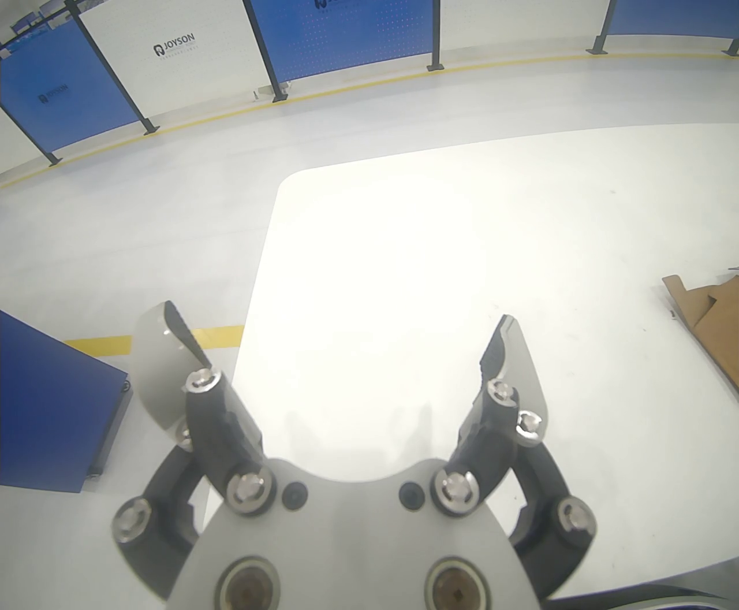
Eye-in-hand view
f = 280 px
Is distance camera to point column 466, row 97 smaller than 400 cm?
yes
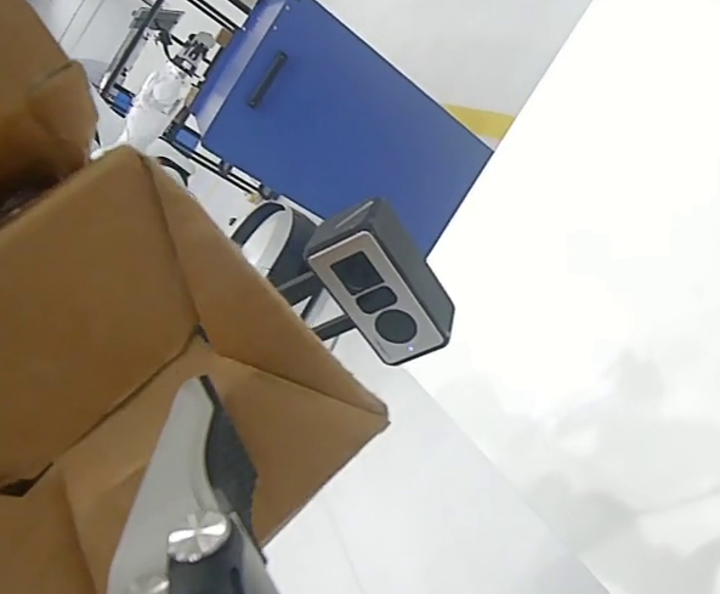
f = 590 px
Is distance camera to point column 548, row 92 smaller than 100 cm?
yes
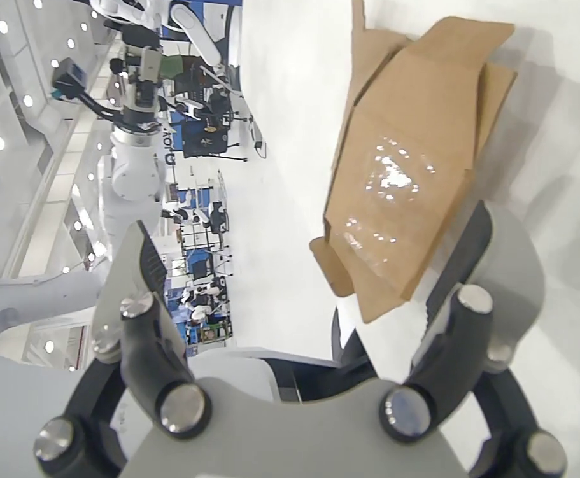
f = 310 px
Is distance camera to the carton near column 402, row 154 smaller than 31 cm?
yes
